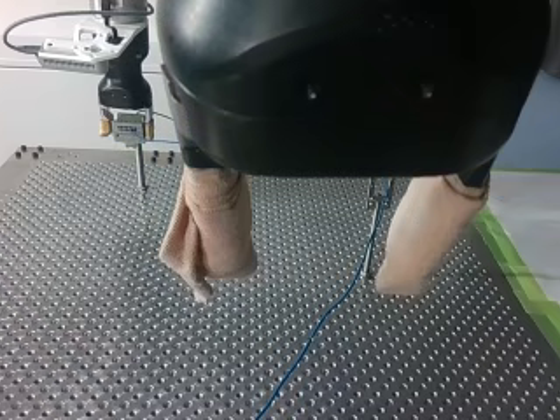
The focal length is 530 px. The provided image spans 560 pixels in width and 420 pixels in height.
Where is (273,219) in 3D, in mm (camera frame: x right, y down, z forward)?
(-10, 15, 842)

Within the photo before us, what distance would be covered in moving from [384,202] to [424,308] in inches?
5.66

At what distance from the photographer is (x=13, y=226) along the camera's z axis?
785 millimetres

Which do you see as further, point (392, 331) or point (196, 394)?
point (392, 331)

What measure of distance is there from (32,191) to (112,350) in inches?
16.56

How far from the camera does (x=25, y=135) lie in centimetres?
141.9

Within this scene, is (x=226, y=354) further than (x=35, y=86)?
No

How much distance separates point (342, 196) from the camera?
36.36 inches

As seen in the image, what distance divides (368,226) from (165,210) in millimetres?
322

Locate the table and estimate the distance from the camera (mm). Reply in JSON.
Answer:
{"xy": [23, 289], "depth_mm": 659}

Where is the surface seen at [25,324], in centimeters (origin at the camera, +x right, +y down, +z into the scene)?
(-28.6, 12.9, 60.5)

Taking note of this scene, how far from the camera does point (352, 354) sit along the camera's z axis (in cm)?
58.6

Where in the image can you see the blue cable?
(328, 315)

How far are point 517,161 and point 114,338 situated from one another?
90.6 centimetres

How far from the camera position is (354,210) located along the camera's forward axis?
34.61 inches

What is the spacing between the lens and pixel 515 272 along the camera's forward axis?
74.9 cm

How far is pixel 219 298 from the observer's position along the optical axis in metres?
0.661

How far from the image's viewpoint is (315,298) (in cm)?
67.1

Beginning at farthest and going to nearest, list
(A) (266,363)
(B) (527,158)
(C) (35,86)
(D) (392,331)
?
(C) (35,86)
(B) (527,158)
(D) (392,331)
(A) (266,363)
